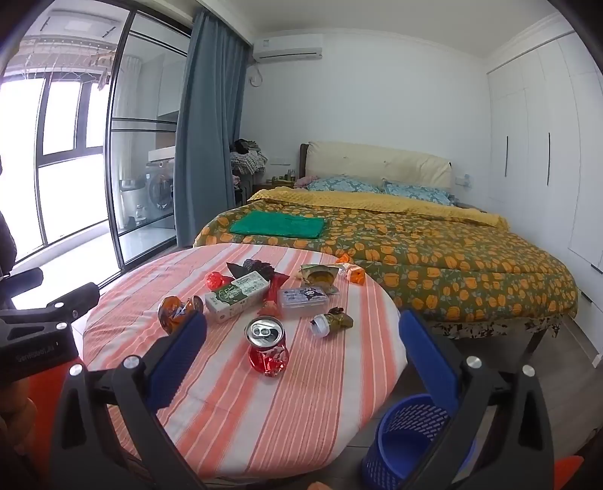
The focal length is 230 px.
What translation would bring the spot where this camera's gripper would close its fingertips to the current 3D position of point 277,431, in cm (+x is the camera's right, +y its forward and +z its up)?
(-2.8, 7.4, -17.1)

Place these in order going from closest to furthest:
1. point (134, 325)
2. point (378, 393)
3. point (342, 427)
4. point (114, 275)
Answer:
point (342, 427) → point (378, 393) → point (134, 325) → point (114, 275)

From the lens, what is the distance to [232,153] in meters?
2.34

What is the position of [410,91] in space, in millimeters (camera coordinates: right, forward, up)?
(1250, 1976, 1817)

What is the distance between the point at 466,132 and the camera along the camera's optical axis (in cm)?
195.8

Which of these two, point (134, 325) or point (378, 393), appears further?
point (134, 325)

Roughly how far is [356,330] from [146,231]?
2472mm

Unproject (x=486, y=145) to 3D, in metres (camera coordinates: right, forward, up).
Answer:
(2.247, 1.927, 1.265)

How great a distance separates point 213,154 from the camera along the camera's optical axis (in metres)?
1.90

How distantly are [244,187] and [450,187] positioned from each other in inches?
91.48

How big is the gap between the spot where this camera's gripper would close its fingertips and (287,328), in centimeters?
27.8

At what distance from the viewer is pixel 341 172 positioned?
7.707 feet

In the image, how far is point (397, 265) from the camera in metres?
0.69

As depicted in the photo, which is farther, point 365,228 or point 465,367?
point 365,228

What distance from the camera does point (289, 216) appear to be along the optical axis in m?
1.05

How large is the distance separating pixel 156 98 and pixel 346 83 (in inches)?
97.61

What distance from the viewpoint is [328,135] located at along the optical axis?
2417mm

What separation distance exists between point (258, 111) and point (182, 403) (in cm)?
299.8

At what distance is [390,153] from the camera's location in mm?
2208

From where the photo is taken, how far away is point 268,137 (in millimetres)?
2588

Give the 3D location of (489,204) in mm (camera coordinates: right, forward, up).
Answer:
(2379, 2173, 568)

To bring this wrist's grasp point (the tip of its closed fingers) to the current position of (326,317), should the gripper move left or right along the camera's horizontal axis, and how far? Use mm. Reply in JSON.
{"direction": "right", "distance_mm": 40}

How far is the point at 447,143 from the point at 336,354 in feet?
9.11

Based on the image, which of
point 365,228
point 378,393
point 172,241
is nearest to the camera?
point 378,393

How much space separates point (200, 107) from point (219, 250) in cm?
168.5

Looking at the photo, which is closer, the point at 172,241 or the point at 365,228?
the point at 365,228

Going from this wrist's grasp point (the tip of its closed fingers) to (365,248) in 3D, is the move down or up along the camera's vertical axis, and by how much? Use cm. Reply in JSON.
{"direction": "up", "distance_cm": 4.0}
